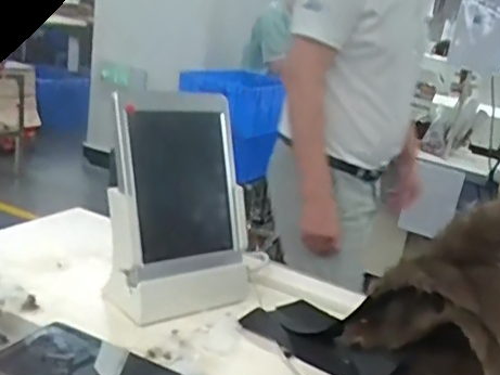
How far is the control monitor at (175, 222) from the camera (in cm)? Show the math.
Edges: (174, 92), (172, 319)
Physical size: about 26.1 cm
Size in pixels = sqrt((174 - 172)^2 + (319 - 92)^2) = 227 px
Focal length: about 620 px
Depth = focal length * physical size / size in pixels = 620 * 26.1 / 227 = 71.3 cm
